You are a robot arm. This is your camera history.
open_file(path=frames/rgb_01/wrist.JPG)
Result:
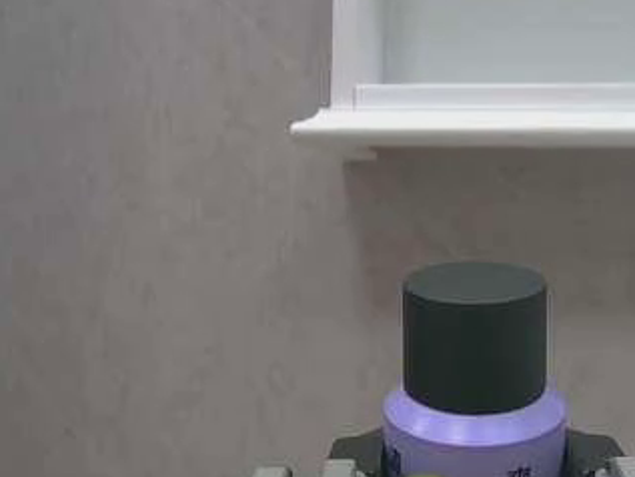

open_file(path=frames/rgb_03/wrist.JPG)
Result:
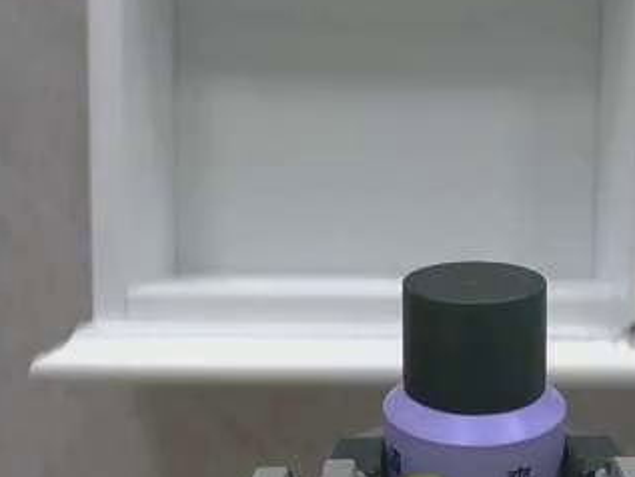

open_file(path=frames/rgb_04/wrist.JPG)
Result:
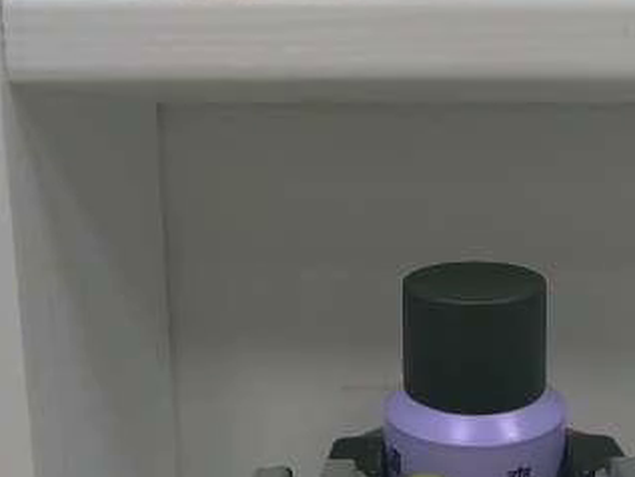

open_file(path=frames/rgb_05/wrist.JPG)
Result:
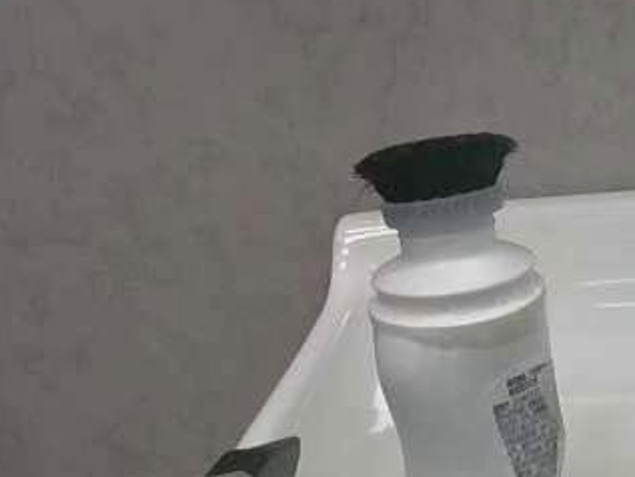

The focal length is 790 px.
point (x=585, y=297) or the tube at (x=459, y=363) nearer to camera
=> the tube at (x=459, y=363)
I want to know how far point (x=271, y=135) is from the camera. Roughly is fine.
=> 417 millimetres
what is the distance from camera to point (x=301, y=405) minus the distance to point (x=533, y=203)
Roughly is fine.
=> -93 millimetres
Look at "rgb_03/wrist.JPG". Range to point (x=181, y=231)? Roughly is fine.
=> 510 millimetres
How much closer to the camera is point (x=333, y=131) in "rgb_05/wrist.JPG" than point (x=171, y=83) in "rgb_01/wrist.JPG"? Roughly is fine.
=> 277 millimetres
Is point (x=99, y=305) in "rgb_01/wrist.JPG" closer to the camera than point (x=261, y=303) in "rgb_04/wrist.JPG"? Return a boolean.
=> false
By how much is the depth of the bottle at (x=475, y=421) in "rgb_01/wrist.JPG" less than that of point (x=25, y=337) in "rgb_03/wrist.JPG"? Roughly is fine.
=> 362 millimetres
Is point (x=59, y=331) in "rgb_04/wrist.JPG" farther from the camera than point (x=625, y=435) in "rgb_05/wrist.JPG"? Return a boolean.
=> false
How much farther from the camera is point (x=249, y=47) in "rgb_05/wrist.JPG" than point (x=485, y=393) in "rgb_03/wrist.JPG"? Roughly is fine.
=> 238 millimetres
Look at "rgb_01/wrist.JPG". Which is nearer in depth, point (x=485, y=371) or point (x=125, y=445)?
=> point (x=485, y=371)
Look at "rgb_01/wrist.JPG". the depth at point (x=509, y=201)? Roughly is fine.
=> 600 millimetres
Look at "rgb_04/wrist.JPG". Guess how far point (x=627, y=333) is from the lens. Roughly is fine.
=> 251 millimetres
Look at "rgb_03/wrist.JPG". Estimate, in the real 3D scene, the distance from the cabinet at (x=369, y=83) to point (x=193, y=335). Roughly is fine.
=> 193 millimetres
